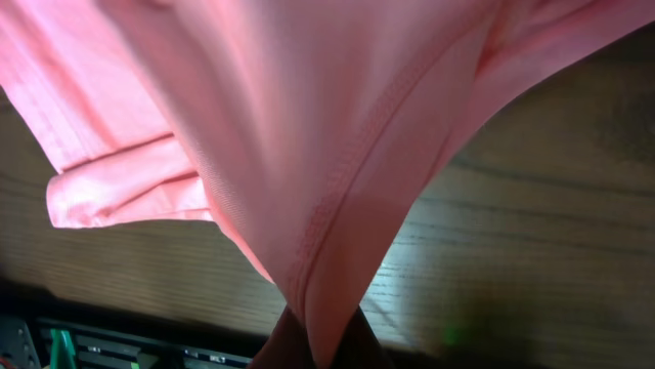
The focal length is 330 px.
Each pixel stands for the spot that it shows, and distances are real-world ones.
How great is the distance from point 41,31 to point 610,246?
1.377 feet

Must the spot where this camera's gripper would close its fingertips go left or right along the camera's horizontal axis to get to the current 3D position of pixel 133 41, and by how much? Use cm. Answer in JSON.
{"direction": "left", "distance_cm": 12.9}

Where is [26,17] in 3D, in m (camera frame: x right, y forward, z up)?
(-0.225, 0.249, 0.124)

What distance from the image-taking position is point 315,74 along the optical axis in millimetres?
191

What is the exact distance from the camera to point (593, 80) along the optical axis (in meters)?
0.18

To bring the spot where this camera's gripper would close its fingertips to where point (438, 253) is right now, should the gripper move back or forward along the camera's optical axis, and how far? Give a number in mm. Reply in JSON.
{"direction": "forward", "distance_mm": 133}

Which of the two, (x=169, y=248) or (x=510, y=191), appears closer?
(x=510, y=191)

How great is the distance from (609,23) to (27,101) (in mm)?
408

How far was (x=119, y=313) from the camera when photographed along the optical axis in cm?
32.9

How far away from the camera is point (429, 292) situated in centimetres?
23.8

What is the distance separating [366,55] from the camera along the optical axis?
0.610 ft

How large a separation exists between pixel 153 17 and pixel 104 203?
0.15 m

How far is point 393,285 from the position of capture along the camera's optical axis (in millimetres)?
244

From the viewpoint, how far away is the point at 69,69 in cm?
25.5

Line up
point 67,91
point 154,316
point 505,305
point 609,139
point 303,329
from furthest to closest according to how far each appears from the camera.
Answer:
point 154,316 > point 67,91 > point 505,305 > point 609,139 > point 303,329

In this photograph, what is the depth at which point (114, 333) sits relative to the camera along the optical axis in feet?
1.03

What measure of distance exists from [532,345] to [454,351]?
5.2 cm

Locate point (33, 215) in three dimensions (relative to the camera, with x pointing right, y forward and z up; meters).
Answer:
(-0.283, 0.319, -0.032)

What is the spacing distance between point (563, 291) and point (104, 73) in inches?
14.04

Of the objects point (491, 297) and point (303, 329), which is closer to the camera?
point (303, 329)

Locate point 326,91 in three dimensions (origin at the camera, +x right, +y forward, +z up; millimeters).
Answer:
(1, 190, 52)

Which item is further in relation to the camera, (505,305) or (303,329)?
(505,305)

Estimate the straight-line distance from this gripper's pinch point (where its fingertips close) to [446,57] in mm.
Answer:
149

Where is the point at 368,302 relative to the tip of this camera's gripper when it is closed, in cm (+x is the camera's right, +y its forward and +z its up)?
(3.4, 15.9, -5.7)

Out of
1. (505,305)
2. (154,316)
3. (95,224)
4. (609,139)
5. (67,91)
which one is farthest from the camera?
(154,316)

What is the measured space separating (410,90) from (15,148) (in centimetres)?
34.8

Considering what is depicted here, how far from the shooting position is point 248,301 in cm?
28.3
